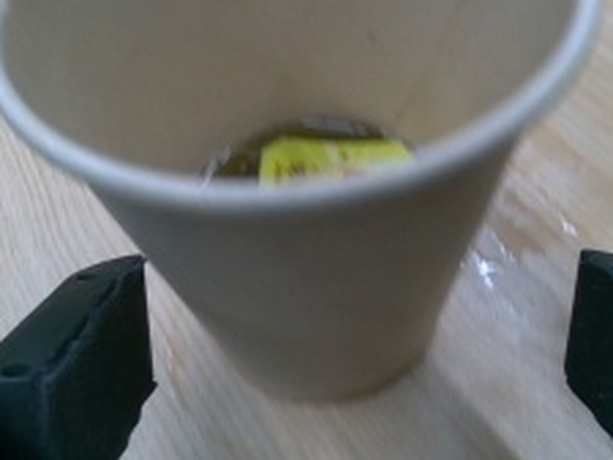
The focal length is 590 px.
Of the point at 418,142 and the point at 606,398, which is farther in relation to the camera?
the point at 418,142

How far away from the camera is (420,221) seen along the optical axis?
0.07 meters

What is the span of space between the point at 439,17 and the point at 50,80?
6.3 centimetres

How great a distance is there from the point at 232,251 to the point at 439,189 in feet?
0.08

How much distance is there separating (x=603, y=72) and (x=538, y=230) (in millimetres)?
63

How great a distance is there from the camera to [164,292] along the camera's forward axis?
0.465 feet

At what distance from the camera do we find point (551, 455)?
0.373ft

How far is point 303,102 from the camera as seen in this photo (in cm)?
12.4

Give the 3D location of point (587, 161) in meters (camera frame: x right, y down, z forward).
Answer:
(0.073, -0.018, 0.155)

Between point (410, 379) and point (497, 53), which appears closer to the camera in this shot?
point (497, 53)

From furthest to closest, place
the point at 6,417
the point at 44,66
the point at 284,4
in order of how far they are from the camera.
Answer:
1. the point at 284,4
2. the point at 44,66
3. the point at 6,417

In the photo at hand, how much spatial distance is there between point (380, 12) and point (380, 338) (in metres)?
0.06

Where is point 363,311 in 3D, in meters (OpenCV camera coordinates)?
(0.008, 0.012, 0.084)

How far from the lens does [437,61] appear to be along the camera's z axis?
106mm

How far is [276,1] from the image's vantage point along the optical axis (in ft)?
0.36

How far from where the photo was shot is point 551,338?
0.13m

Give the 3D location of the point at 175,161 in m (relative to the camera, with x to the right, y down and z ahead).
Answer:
(-0.025, -0.013, 0.113)

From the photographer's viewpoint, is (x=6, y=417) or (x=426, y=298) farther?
(x=426, y=298)

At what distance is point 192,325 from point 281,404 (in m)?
0.03

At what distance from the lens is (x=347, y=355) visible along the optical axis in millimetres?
99

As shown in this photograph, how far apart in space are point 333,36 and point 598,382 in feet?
0.25

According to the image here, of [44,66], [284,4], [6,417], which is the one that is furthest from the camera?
[284,4]

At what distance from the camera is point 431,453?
11.5cm
